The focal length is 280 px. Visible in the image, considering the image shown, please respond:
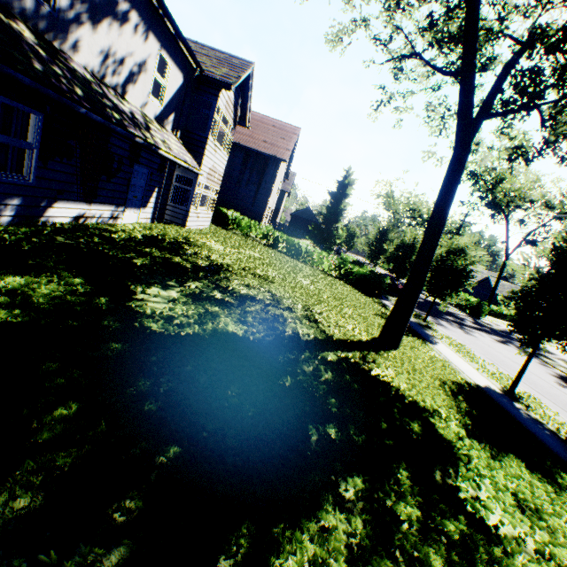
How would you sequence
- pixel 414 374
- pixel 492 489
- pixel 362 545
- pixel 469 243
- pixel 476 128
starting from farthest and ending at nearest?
1. pixel 469 243
2. pixel 476 128
3. pixel 414 374
4. pixel 492 489
5. pixel 362 545

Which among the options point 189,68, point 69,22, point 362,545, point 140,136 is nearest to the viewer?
point 362,545

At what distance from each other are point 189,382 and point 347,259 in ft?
105

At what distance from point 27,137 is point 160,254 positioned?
3864 mm

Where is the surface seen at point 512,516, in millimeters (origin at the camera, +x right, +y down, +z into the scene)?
(3354, 3419, 4152)

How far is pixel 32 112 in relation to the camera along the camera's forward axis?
606 cm

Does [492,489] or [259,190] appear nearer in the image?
[492,489]

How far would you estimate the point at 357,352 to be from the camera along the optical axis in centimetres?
806

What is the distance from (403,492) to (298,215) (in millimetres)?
52412

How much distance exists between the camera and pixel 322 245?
160ft

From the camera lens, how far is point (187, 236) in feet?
39.9

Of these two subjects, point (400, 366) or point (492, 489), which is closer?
point (492, 489)

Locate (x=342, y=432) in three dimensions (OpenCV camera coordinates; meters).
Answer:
(0.86, 2.18, 4.14)

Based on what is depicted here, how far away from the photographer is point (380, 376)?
7250 mm

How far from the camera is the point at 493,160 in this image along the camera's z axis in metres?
36.3

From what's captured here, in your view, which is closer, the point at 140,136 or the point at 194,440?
the point at 194,440

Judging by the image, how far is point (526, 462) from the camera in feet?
21.3

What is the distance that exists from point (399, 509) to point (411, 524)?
0.17 meters

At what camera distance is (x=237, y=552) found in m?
2.10

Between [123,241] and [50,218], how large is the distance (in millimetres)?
1738

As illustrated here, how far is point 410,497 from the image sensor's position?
11.7ft

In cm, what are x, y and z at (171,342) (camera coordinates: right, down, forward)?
(-174, 91, 439)

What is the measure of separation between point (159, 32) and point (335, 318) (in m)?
11.4
